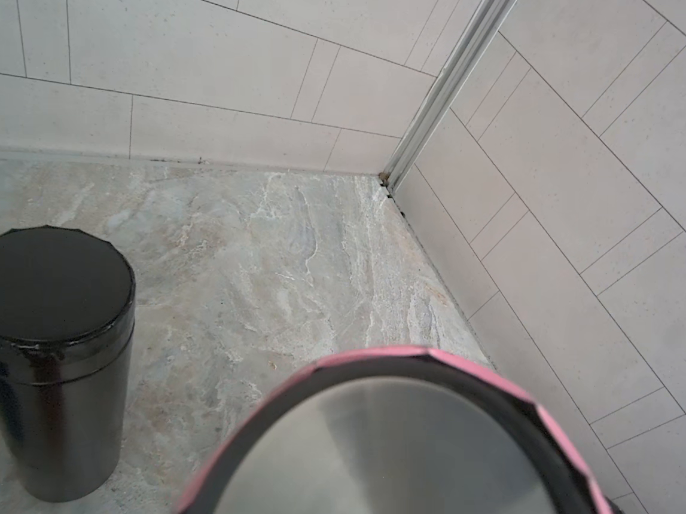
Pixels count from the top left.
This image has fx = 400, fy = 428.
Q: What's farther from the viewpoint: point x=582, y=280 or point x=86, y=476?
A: Measured from the camera, the farther of point x=582, y=280 and point x=86, y=476 is point x=582, y=280.
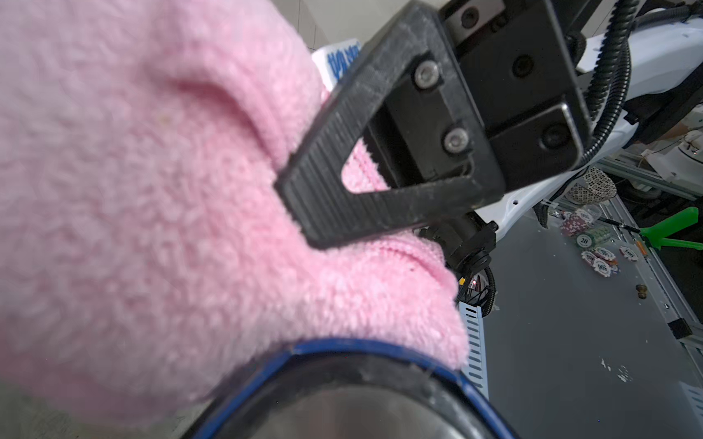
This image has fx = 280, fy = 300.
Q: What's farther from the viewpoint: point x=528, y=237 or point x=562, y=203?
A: Measured from the camera, the farther of point x=528, y=237 and point x=562, y=203 is point x=562, y=203.
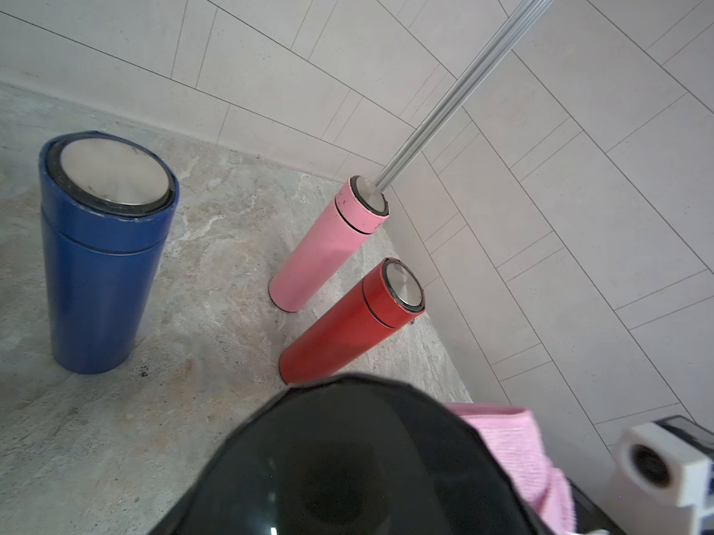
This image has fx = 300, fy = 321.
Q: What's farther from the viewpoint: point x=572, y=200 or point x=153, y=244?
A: Measured from the camera, the farther of point x=572, y=200 and point x=153, y=244 is point x=572, y=200.
